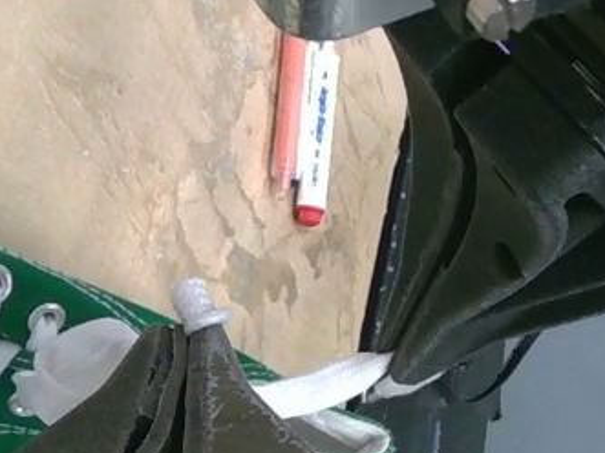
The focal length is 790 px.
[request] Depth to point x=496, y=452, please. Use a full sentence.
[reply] The camera is separated from point x=496, y=452 by 18.3 in.
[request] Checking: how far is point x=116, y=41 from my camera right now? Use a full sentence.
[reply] The camera sees point x=116, y=41 at a depth of 11.8 in.
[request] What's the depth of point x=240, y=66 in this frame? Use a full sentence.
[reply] The z-distance from the camera to point x=240, y=66 is 14.0 in.
